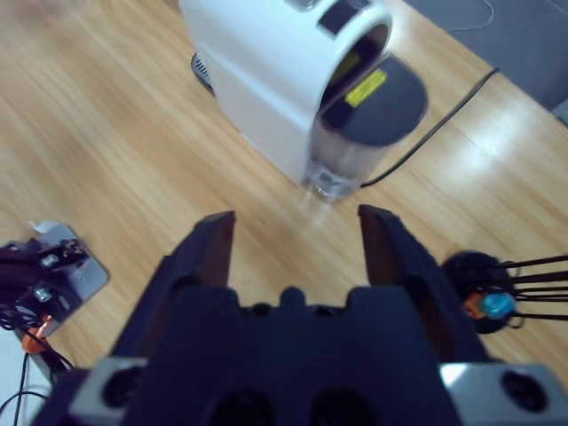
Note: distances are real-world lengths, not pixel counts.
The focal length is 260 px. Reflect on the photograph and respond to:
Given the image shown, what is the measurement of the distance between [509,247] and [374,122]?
318mm

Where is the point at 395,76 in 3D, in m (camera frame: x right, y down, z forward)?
(0.097, -0.139, 0.246)

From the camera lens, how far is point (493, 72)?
18.07 inches

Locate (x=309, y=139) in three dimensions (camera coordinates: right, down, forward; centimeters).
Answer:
(1.8, -8.8, 26.9)

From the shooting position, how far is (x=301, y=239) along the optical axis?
37.4 cm

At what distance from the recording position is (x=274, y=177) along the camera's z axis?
0.40m

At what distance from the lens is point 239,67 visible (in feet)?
0.89

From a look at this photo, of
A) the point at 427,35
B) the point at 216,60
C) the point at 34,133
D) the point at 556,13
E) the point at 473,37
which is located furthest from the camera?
the point at 556,13

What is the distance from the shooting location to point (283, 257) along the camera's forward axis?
1.202ft

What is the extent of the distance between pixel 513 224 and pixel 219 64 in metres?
0.47

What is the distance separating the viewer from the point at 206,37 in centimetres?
27.8

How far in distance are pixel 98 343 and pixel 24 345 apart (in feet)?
0.27

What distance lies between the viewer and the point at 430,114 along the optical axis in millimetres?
436

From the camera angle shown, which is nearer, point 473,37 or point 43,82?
point 43,82

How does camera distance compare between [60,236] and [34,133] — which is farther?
[34,133]

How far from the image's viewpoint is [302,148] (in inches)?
11.30

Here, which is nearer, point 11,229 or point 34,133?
point 11,229

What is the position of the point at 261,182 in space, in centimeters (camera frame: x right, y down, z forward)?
(-4.5, -6.5, 39.3)

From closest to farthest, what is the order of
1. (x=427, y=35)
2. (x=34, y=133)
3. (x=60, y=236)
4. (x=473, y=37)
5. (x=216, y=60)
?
(x=216, y=60) → (x=60, y=236) → (x=34, y=133) → (x=427, y=35) → (x=473, y=37)

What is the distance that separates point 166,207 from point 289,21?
28.1 cm

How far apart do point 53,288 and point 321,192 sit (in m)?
0.35

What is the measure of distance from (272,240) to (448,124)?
0.35 m

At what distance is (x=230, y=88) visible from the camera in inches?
12.56
